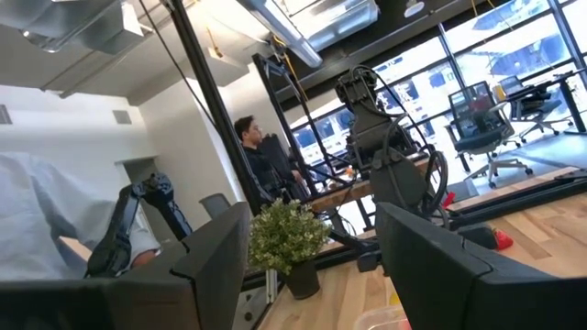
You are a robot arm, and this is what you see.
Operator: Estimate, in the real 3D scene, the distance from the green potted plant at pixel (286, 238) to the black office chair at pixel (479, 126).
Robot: 3.733 meters.
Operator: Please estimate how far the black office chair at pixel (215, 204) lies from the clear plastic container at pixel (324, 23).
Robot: 2.584 meters.
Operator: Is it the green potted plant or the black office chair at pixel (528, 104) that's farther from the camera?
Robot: The black office chair.
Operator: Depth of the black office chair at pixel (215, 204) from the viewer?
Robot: 2.778 meters.
